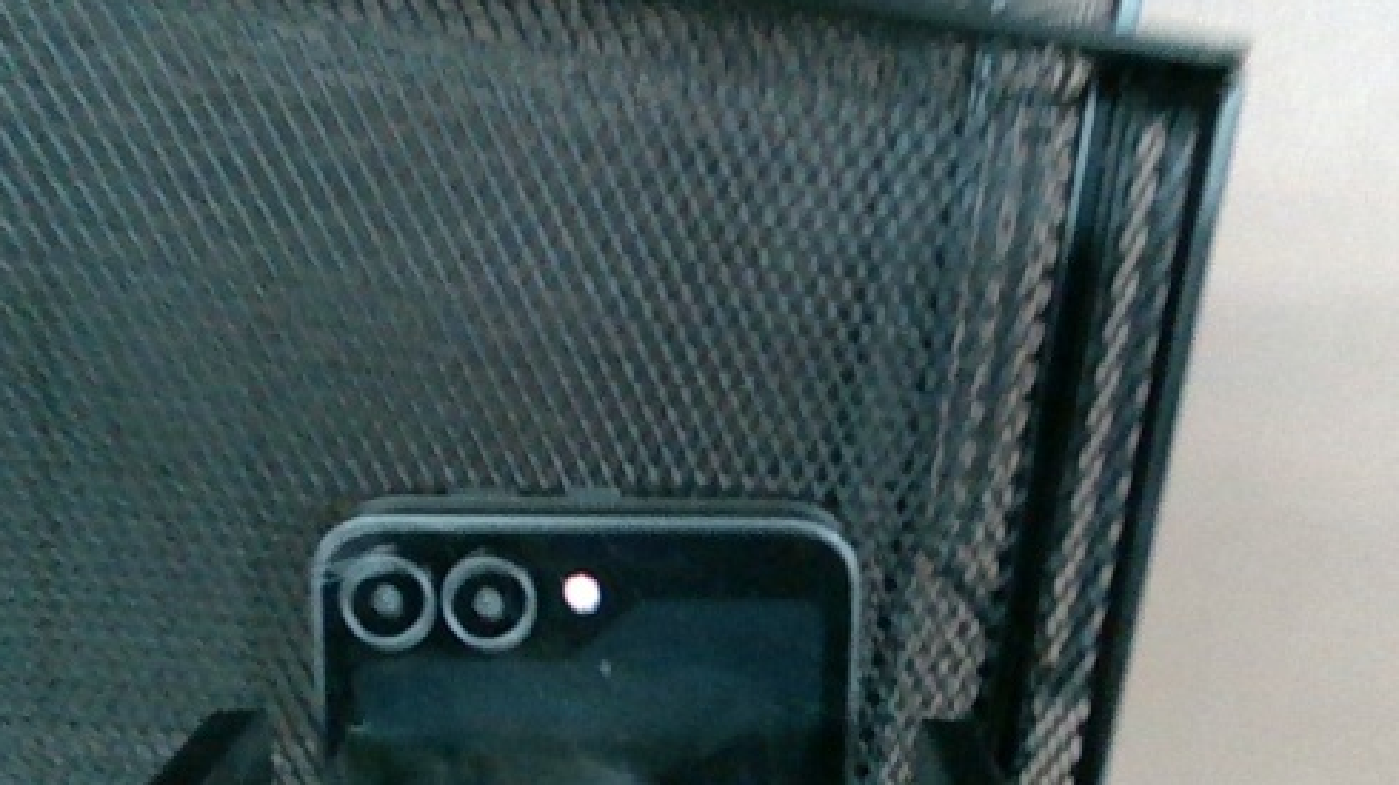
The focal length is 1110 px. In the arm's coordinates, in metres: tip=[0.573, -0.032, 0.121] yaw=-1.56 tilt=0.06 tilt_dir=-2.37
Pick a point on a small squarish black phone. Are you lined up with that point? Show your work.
Small squarish black phone: at (586, 769)
Where the gripper would land: (602, 746)
Error right in the picture ≈ -0.002 m
Error up in the picture ≈ 0.007 m (as if seen from straight overhead; perspective puts the point's pixel below the landing spot)
Picture right, in the arm's axes = (cos(yaw), sin(yaw)) = (cos(-1.56), sin(-1.56)) = (0.011, -1.000)
Picture up, in the arm's axes = (-sin(yaw), cos(yaw)) = (1.000, 0.011)
Move = error right · picture right + error up · picture up = -0.002 · (0.011, -1.000) + 0.007 · (1.000, 0.011) = (0.007, 0.002) m
Goal = tip + move = (0.573, -0.032) + (0.007, 0.002) = (0.580, -0.030) m
Length of the move = √(0.007² + 0.002²) = 0.007 m
Lined up (within 0.02 m)? 0.007 < 0.02, so yes
